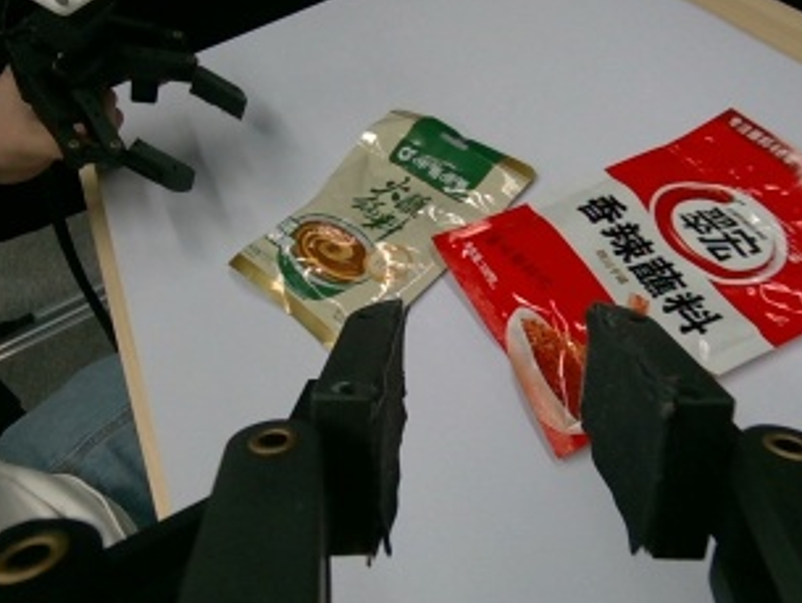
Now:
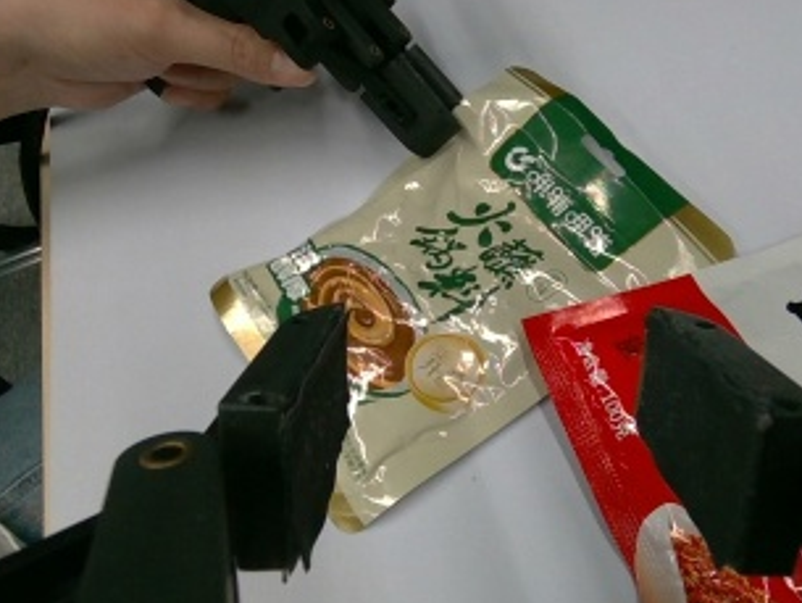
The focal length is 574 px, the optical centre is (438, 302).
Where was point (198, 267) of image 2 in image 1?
[219, 251]
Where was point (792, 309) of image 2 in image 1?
[580, 209]
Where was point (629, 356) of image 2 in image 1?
[492, 245]
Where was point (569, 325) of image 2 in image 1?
[459, 237]
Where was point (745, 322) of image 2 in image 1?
[554, 219]
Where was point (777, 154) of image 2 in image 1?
[572, 136]
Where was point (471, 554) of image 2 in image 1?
[415, 364]
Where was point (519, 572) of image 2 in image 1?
[443, 367]
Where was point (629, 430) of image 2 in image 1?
[494, 280]
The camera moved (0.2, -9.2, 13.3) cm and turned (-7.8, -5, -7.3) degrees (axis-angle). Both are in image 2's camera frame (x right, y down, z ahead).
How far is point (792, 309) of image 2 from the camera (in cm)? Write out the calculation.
Same point in image 1: (580, 209)
Lens distortion: small
Corrected for the turn = (580, 209) rotated by (7.8, 5, 7.3) degrees = (656, 146)
Parallax in y = 146 - 309 = -163 px
Pixels from centre = 146 - 302 = -156 px
Depth = (focal length * move down - pixels from centre * move ahead) / parallax = (574 * (-9.2) - (-156) * 13.3) / (-163) = (-5280.8 - (-2074.8)) / (-163) = -3206 / (-163) = 19.7 cm
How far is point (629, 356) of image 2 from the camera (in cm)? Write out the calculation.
Same point in image 1: (492, 245)
Lens distortion: small
Corrected for the turn = (492, 245) rotated by (7.8, 5, 7.3) degrees = (557, 174)
Parallax in y = 174 - 356 = -182 px
Pixels from centre = 174 - 302 = -128 px
Depth = (focal length * move down - pixels from centre * move ahead) / parallax = (574 * (-9.2) - (-128) * 13.3) / (-182) = (-5280.8 - (-1702.4)) / (-182) = -3578.4 / (-182) = 19.7 cm
